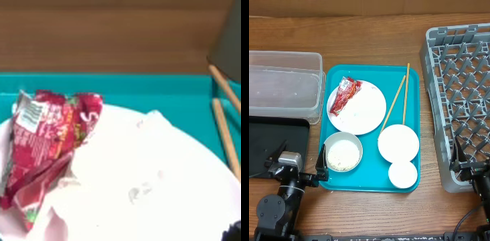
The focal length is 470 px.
greater camera distance (the spot at 31,69, the tissue at pixel 134,168) - The spot at 31,69.
the spot at 42,205 vs the spot at 136,217 nearer - The spot at 42,205.
the spot at 171,130 z distance from camera - 39.9 cm.
the spot at 169,196 or the spot at 36,171 farther away - The spot at 169,196.
depth to the spot at 147,20 - 64.1 cm.
est. distance the spot at 171,130 to the tissue at pixel 134,168 - 5.5 cm.
the spot at 136,217 to the spot at 36,171 straight line - 8.2 cm.
Euclidean the spot at 169,196–the spot at 31,69 - 20.0 cm.
